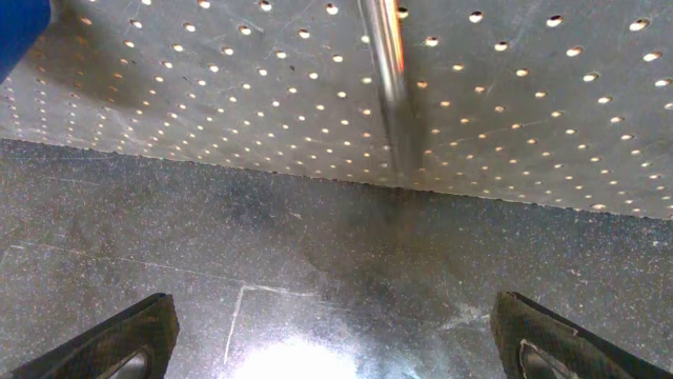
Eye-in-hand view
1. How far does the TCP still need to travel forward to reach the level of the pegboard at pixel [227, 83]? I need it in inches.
4.8 in or so.
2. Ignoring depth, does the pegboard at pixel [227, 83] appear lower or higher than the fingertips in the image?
In the image, the pegboard at pixel [227, 83] appears higher than the fingertips.
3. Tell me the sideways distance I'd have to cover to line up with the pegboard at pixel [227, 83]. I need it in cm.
Probably 6.2 cm to the left.
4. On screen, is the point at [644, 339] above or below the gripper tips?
In the image, the point at [644, 339] is below the gripper tips.
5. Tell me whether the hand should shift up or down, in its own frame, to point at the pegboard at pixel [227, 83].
It's up.
